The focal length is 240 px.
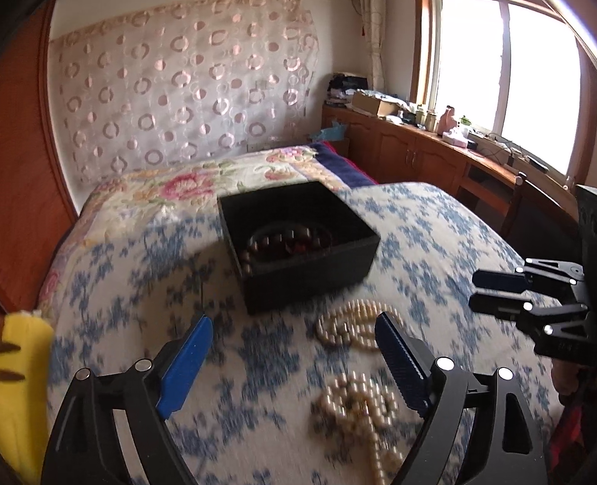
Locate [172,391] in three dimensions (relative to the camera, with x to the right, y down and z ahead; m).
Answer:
(-0.043, 0.050, 0.061)

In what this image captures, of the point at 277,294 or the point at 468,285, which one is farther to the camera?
the point at 468,285

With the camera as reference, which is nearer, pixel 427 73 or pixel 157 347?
pixel 157 347

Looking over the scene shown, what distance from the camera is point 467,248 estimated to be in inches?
11.55

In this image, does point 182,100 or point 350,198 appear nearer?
point 350,198

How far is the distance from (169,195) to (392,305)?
1.050 metres

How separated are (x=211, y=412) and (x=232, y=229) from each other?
0.641ft

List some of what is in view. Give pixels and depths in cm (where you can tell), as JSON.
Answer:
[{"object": "floral quilt", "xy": [187, 183], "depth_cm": 105.0}, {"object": "dark brown bead bracelet", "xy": [283, 245]}, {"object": "yellow plush toy", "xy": [17, 376]}, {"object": "cluttered wooden counter", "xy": [430, 145], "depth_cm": 121.3}]

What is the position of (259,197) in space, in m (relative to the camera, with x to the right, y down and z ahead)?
(-0.045, -0.052, 0.269)

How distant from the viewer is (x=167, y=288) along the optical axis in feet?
0.711

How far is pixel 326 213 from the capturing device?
284 millimetres

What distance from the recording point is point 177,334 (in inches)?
6.99

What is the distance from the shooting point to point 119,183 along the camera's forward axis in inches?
38.54

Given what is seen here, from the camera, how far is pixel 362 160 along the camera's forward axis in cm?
180.9

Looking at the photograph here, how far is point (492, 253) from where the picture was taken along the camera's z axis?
0.947 ft

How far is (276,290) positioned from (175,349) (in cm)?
11.5

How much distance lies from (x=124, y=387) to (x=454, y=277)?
0.319 meters

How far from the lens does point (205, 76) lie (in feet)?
4.769
